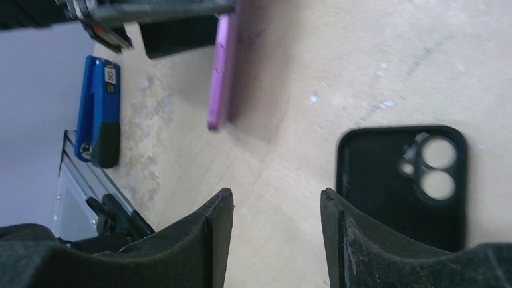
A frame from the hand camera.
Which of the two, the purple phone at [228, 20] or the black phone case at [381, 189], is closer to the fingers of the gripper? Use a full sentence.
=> Of the purple phone at [228, 20] and the black phone case at [381, 189], the one with less distance to the fingertips is the black phone case.
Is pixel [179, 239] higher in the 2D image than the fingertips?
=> No.
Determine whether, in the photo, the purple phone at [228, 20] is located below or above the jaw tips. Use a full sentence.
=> In the photo, the purple phone at [228, 20] is above the jaw tips.
